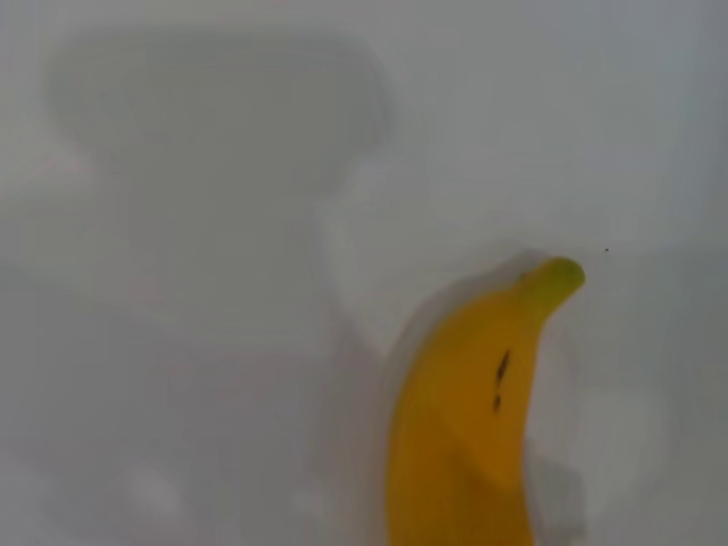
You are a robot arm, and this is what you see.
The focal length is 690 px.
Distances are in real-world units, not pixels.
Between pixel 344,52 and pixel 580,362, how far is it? 122 millimeters
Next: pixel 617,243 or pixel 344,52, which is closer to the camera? Pixel 344,52
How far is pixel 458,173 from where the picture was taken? 212 millimeters
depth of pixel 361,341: 201 millimeters
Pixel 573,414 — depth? 223 millimeters
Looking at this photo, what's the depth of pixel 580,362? 225 millimeters
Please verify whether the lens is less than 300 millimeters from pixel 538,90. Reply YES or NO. YES
